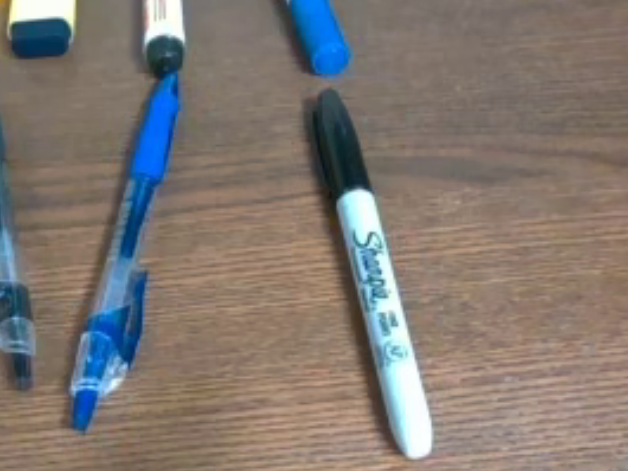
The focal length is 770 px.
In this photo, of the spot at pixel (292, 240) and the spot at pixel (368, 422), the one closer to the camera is the spot at pixel (368, 422).
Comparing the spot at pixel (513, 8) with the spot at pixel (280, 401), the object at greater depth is the spot at pixel (513, 8).
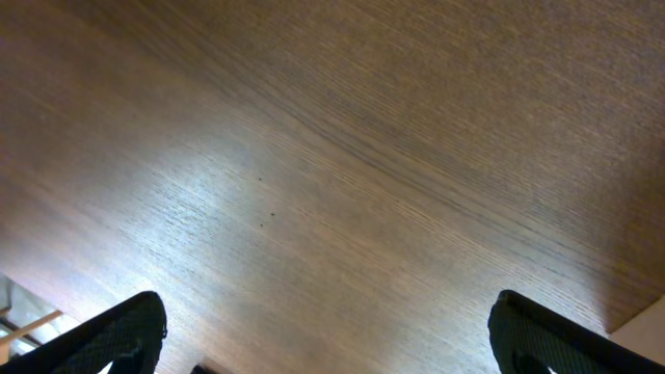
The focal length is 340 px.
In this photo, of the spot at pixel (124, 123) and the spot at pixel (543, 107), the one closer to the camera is the spot at pixel (543, 107).
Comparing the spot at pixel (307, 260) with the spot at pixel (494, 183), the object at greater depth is the spot at pixel (307, 260).
